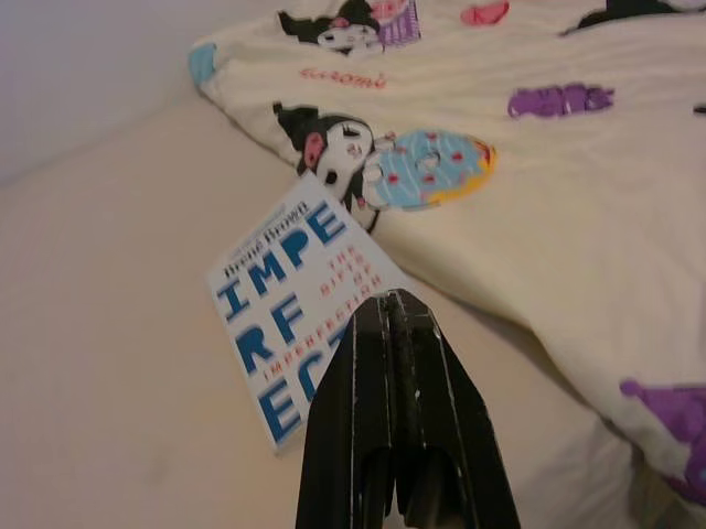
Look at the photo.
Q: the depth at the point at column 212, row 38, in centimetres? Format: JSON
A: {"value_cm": 78}
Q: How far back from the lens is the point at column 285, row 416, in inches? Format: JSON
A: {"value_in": 12}
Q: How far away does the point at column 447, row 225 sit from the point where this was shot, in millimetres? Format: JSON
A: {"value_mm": 370}
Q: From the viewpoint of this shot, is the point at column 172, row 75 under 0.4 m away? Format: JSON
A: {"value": false}
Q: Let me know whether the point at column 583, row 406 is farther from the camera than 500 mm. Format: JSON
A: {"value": false}
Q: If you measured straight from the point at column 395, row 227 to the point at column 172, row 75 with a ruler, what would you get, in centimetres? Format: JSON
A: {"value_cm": 65}
